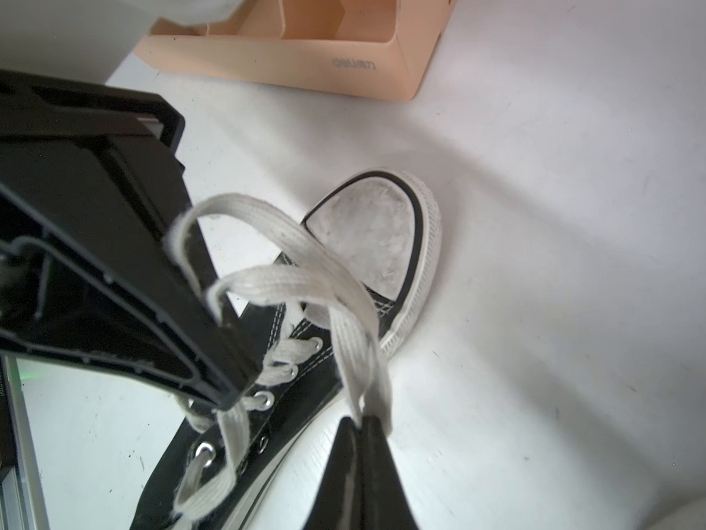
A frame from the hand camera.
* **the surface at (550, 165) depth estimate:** 152 mm
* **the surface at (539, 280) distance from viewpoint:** 144 mm
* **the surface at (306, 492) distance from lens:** 171 mm
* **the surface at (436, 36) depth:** 185 mm
